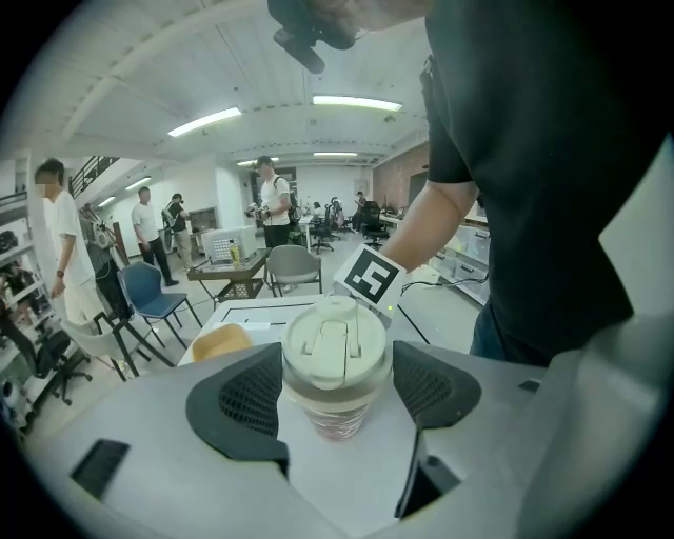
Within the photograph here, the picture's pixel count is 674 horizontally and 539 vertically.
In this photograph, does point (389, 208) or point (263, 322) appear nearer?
point (263, 322)

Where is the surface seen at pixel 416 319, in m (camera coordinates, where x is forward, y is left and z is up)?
(0.399, -0.218, -0.140)

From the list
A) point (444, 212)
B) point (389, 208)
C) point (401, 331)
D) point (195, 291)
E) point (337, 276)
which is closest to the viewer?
point (337, 276)

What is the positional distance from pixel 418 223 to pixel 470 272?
1.874 metres

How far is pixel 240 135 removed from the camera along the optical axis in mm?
2772

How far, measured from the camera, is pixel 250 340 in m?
0.286

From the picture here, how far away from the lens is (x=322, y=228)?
12.371ft

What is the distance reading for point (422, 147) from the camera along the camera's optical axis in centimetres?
291.5

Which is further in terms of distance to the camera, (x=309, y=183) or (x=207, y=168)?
(x=309, y=183)

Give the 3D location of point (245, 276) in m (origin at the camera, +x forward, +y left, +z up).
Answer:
(1.112, 0.690, -0.059)

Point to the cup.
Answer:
(338, 363)

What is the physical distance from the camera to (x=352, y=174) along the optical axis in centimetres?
551.0

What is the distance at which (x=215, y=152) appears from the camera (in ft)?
9.955

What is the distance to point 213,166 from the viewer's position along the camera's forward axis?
3.131 metres

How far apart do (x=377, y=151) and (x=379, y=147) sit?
13.8 cm

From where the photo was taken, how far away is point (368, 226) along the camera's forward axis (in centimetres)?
399.8

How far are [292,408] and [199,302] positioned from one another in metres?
2.484

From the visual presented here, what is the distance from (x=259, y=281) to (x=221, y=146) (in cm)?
430.8
